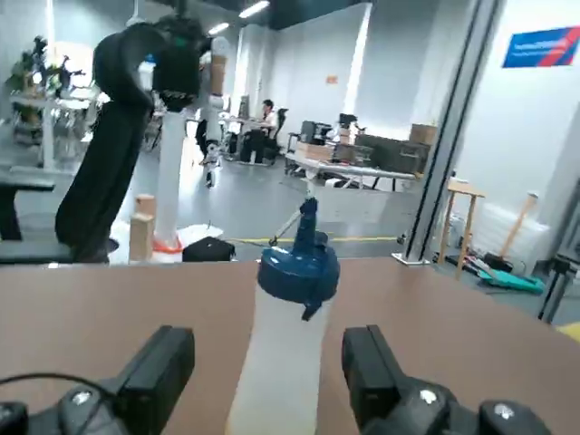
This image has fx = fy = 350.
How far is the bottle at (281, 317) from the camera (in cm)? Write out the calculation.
Physical size: about 4.8 cm
Edge pixels: (254, 313), (326, 324)
Apparent size = sqrt((326 - 254)^2 + (324 - 313)^2) = 73 px
Depth = focal length * physical size / apparent size = 350 * 4.8 / 73 = 23.0 cm
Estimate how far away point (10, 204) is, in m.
1.067
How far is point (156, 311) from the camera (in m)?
0.416
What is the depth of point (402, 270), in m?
0.684
